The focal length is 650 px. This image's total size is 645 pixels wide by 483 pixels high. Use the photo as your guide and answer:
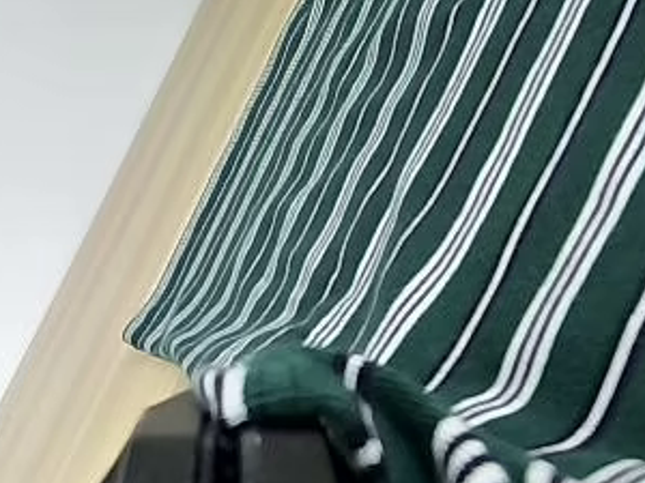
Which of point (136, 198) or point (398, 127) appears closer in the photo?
point (398, 127)

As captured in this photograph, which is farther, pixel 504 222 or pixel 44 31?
pixel 44 31

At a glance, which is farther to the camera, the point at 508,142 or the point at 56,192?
the point at 56,192

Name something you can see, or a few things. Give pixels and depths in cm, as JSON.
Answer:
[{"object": "T-shirt", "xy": [551, 179], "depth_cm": 18.7}]

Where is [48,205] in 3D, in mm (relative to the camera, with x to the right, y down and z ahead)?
(-278, -39, 638)

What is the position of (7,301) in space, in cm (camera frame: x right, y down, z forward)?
(-31.3, 5.8, 60.9)

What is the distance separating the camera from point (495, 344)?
0.16 m

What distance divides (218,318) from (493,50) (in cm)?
15.7

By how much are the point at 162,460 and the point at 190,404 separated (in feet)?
0.04

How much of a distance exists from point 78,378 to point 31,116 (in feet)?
1.02

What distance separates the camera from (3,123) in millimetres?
617

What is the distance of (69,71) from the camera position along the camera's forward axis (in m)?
0.66

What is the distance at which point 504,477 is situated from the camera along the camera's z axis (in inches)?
3.16

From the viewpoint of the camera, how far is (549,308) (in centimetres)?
15.6

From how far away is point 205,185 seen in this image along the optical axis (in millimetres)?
442

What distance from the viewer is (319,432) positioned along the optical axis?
0.241 feet

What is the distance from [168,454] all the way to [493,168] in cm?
16.1

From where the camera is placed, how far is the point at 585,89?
7.76 inches
